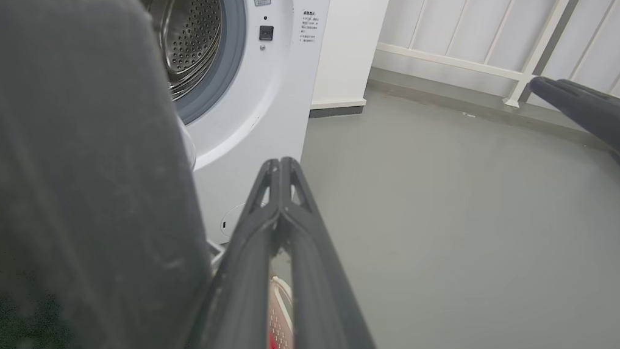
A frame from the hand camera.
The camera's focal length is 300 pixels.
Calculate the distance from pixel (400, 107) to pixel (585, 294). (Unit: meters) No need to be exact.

1.04 meters

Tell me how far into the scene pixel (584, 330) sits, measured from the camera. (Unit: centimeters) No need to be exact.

68 centimeters

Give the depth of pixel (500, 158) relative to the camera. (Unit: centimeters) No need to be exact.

125 centimeters

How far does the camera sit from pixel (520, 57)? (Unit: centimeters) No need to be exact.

144 centimeters

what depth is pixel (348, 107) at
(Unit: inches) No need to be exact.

54 inches

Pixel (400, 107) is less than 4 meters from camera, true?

Yes

